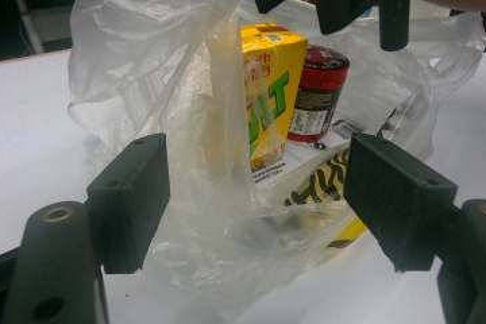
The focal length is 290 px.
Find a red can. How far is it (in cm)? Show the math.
Pixel: (327, 64)
Opposite edges: (307, 141), (330, 49)
Size in pixels = √((330 − 307)² + (141 − 49)²) = 95 px
True size ≈ 8.7 cm
Distance from the camera = focal length × true size / size in pixels = 290 × 8.7 / 95 = 26.6 cm
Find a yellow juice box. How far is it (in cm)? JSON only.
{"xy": [273, 46], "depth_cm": 18.5}
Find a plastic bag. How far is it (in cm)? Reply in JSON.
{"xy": [201, 247], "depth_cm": 17.5}
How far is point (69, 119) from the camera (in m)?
0.292
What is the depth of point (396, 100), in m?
0.304
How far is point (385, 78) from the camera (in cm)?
30.4
